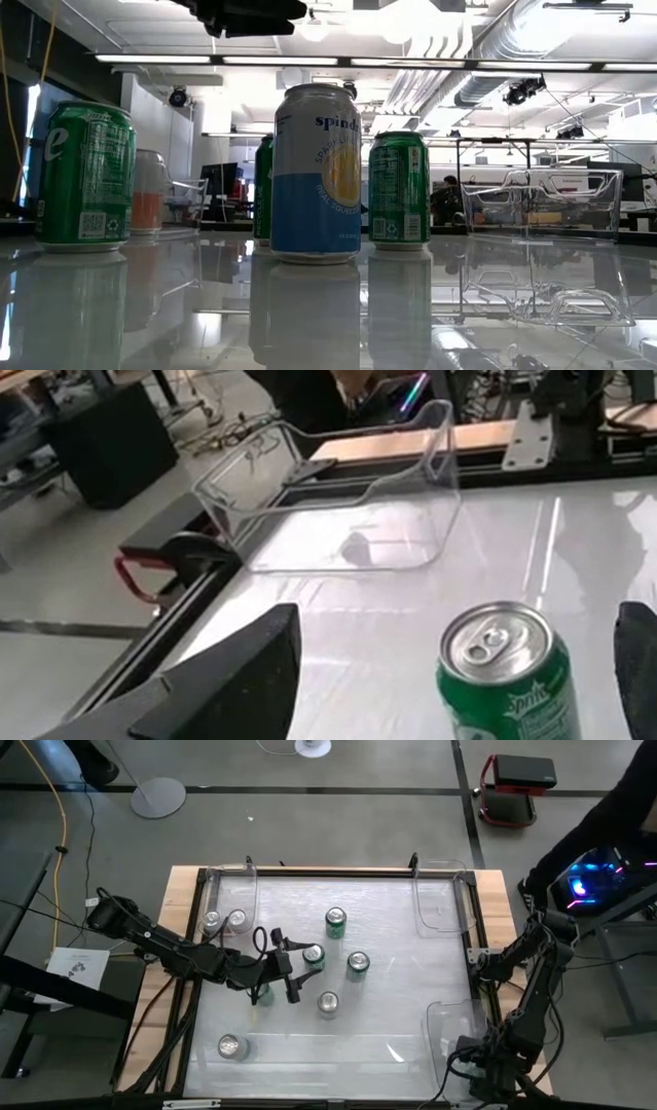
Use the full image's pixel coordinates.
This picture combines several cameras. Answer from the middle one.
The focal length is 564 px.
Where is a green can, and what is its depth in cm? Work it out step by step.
Position in the image: (510, 716)
Edge pixels: (453, 728), (577, 709)
Span in the image = sqrt((577 - 453)^2 + (728 - 709)^2) = 125 px
True span: about 5.9 cm
Distance = focal length * true span / span in the image = 564 * 5.9 / 125 = 26.6 cm
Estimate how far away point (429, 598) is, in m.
0.52
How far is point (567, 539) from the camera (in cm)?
53.5
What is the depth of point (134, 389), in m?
3.72
